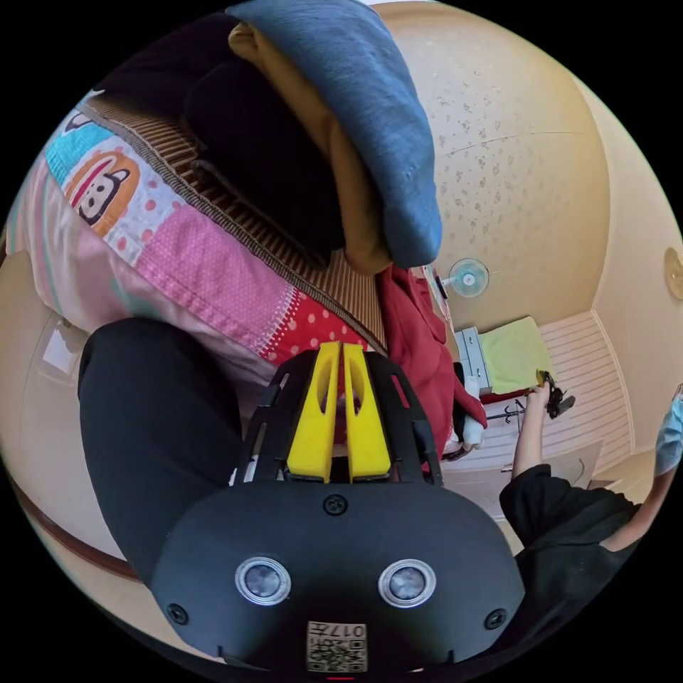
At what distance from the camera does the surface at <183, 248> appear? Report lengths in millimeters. The camera is 103 mm from the surface at <183, 248>.
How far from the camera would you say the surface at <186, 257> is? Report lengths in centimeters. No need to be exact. 11 cm from the camera.
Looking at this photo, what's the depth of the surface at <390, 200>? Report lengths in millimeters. It's about 104 mm away.
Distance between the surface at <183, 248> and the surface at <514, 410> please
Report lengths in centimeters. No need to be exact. Looks like 303 cm.
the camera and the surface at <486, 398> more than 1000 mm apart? yes
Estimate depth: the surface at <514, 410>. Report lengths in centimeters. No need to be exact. Around 192 cm.
